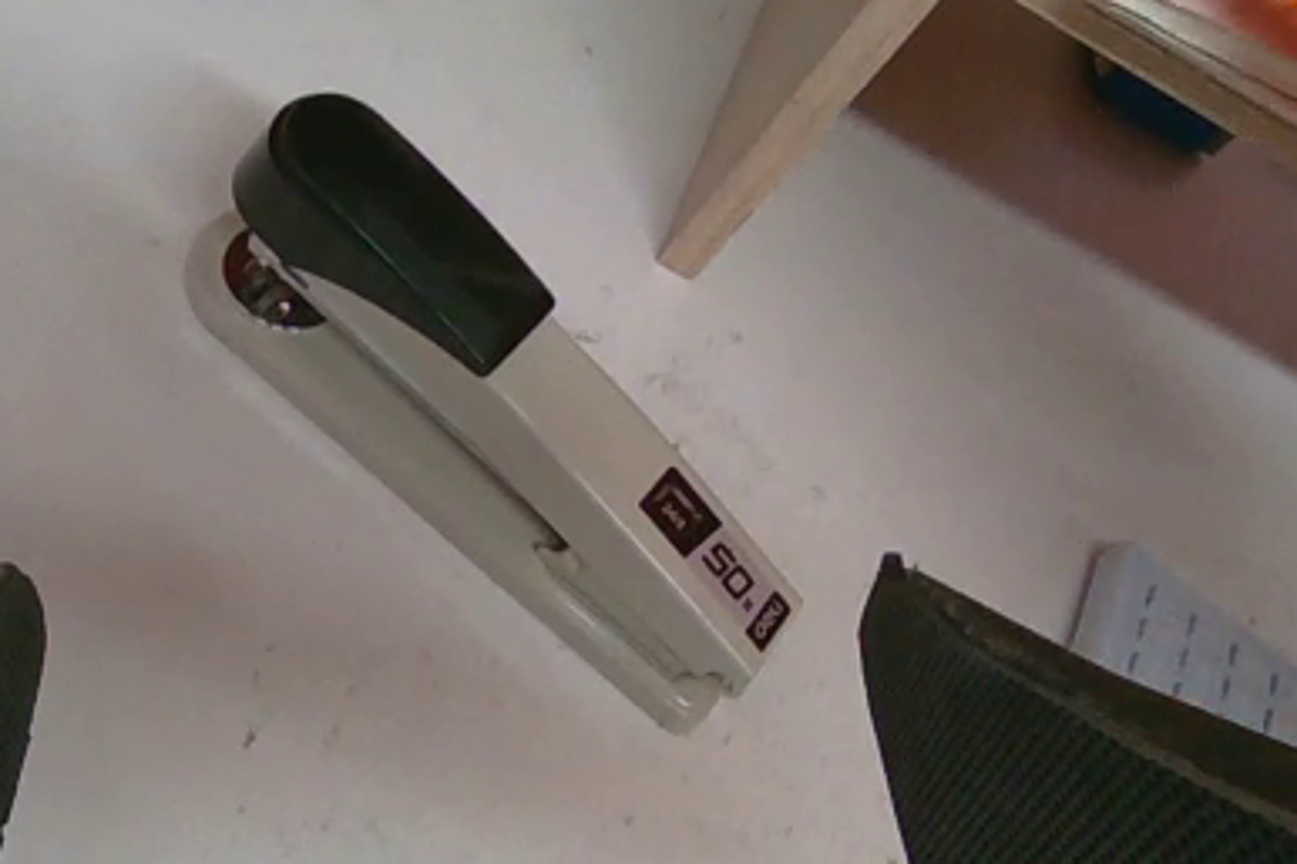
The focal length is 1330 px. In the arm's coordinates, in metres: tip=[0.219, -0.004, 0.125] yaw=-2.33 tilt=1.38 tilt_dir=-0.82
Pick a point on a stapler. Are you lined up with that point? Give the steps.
Stapler: pixel (371, 294)
Going straight down, the gripper lands at: (248, 814)
Offset right in the image: about 0.008 m
Offset up in the image: about 0.089 m
Image right, in the arm's axes = (cos(yaw), sin(yaw)) = (cos(-2.33), sin(-2.33)) = (-0.688, -0.725)
Image up, in the arm's axes = (-sin(yaw), cos(yaw)) = (0.725, -0.688)
Move = offset right * image right + offset up * image up = 0.008 * (-0.688, -0.725) + 0.089 * (0.725, -0.688) = (0.059, -0.067) m
New position = tip + move = (0.219, -0.004) + (0.059, -0.067) = (0.278, -0.071) m
Length of the move = sqrt(0.059^2 + (-0.067)^2) = 0.089 m
Lined up (within 0.02 m)? 0.089 >= 0.02, so no
